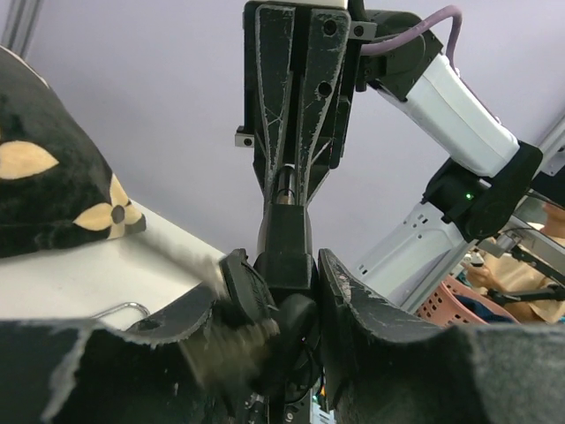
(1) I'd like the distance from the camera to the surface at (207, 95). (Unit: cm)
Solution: Around 71.4 cm
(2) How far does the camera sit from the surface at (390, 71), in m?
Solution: Around 0.286 m
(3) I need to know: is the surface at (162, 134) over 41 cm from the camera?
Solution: Yes
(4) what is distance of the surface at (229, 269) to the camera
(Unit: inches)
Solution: Around 4.4 in
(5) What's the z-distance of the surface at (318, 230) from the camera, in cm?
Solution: Around 79.0 cm
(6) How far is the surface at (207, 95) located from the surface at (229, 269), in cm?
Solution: Around 67.1 cm
